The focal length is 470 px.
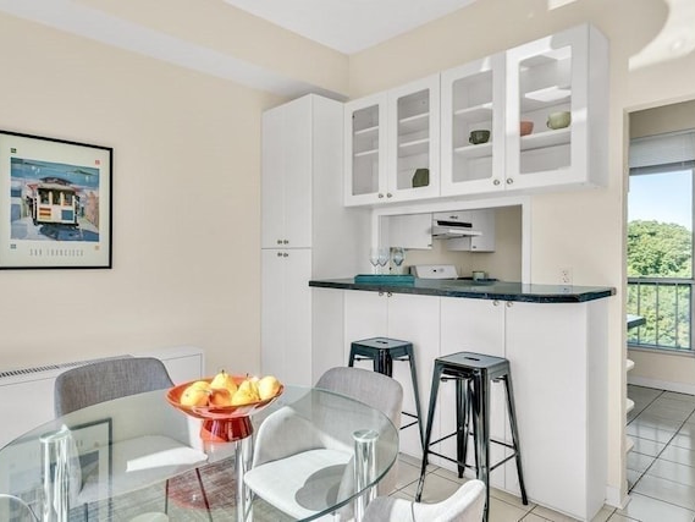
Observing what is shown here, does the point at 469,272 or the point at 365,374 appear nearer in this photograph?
the point at 365,374

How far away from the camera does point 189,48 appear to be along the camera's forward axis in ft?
9.68

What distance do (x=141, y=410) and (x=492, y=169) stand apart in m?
2.17

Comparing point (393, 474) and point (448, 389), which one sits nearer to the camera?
point (393, 474)

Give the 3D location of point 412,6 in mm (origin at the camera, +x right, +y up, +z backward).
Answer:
(433, 1696, -3160)

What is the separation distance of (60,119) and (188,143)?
2.54 feet

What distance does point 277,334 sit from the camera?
356 centimetres

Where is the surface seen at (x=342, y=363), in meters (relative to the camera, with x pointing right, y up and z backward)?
(-0.04, -0.75, -3.47)

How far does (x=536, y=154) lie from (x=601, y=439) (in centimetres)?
155

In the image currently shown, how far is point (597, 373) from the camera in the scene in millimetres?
2405

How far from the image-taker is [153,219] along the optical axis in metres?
3.11

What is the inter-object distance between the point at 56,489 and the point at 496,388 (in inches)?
81.7

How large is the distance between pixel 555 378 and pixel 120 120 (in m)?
2.92

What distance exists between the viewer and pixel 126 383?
2.22 meters

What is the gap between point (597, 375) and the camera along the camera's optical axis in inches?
94.6

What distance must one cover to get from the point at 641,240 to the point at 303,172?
139 inches

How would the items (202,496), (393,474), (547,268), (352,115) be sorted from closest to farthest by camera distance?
(202,496) < (393,474) < (547,268) < (352,115)

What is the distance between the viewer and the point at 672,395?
4.36 m

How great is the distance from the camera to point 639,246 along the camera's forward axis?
4730mm

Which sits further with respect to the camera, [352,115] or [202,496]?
[352,115]

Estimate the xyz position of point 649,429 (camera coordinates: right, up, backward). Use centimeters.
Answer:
(224, -125, -351)

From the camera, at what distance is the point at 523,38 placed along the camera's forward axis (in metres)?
2.89

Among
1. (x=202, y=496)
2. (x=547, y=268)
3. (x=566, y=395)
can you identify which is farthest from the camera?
(x=547, y=268)
